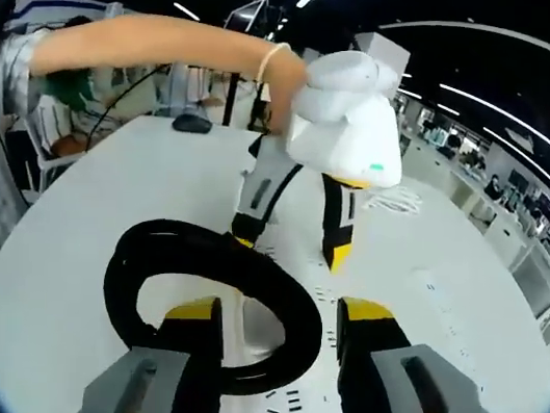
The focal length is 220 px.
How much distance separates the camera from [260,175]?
0.16 metres

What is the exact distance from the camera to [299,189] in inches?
14.97

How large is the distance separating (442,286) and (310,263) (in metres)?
0.26

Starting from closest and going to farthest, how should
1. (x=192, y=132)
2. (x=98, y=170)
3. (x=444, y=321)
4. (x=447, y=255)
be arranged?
(x=444, y=321) → (x=98, y=170) → (x=447, y=255) → (x=192, y=132)

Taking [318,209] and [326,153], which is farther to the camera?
[318,209]

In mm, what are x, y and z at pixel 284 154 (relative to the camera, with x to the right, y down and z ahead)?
(6, -36, 151)

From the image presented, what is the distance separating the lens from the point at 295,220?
30.7 centimetres

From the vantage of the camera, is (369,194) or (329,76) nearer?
(329,76)

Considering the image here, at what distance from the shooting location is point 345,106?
0.09 metres

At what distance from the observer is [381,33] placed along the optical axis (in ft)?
10.38

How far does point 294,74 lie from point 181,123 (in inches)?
15.32

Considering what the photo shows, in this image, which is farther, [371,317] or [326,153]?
[326,153]

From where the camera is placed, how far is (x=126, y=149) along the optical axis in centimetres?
33.4

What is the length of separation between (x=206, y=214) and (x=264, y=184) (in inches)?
5.24

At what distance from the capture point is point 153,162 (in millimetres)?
324

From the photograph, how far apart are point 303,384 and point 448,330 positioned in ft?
0.80

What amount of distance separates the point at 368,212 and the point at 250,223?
28.7 centimetres

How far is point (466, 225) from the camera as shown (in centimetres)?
54.1

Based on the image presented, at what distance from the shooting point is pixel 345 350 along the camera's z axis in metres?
0.07

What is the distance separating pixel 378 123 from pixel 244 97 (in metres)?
1.86

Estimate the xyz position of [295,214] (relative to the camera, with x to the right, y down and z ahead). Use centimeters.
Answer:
(3.0, 1.2, 31.7)

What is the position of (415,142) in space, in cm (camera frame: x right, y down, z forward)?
(190.5, -87.7, 246.1)

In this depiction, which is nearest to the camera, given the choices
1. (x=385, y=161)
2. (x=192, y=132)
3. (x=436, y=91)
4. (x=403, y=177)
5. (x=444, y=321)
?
(x=385, y=161)
